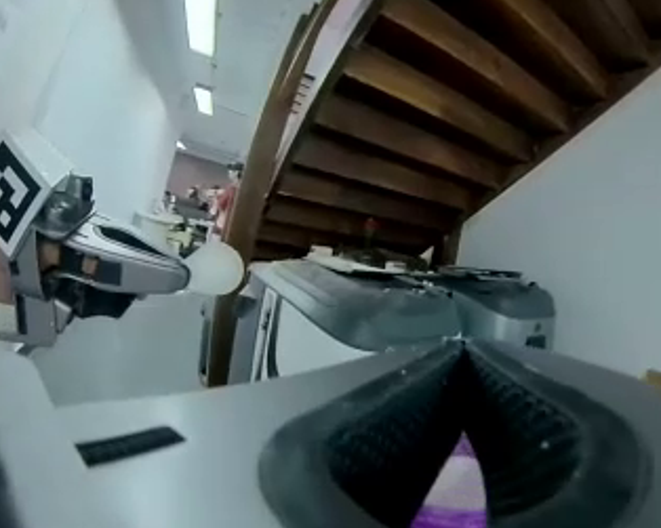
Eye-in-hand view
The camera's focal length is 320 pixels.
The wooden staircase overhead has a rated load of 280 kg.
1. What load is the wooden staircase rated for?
280 kg
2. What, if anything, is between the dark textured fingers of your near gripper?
A purple and whitish object is visible between the fingers, though it's not clear whether they are gripping it.
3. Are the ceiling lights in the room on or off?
on
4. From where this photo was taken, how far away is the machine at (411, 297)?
It's about 821 millimetres away.
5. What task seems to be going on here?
You seem to be handling objects with two grippers, one with a pale rounded item at its tip, but the exact task isn't clear.
